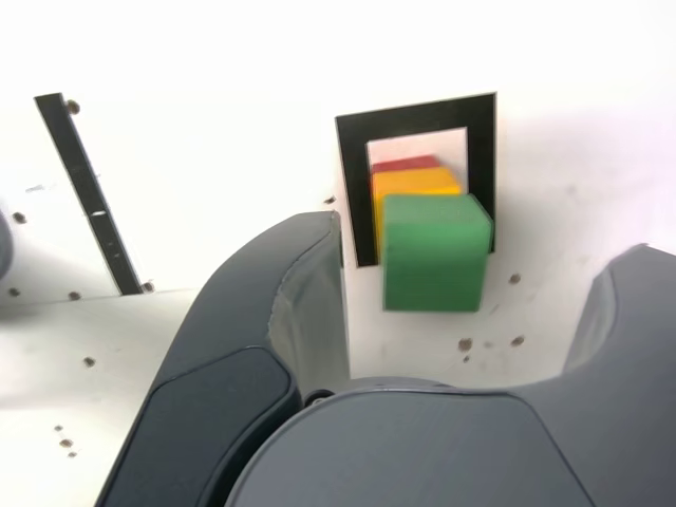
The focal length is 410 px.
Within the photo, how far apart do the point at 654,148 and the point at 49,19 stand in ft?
1.23

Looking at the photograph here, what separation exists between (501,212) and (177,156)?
219 millimetres

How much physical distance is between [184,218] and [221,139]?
0.210ft

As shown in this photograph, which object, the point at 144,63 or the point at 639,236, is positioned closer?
the point at 144,63

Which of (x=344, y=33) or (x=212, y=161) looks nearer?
(x=344, y=33)

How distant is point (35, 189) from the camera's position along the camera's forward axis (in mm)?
291

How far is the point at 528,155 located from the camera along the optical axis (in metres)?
0.26

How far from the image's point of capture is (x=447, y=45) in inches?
9.27

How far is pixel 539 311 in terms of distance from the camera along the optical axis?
0.30 meters

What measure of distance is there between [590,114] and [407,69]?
114 mm

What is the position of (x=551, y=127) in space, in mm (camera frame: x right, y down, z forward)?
(133, -77, 250)

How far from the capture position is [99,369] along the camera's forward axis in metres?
0.36

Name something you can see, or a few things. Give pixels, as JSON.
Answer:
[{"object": "green cube", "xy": [435, 251]}]

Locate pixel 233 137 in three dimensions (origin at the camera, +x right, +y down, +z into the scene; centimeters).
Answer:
(-6.5, -7.5, 26.6)

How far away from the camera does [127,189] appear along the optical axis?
0.939 feet

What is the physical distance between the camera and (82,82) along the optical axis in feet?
0.85

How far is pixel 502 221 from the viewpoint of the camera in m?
0.28
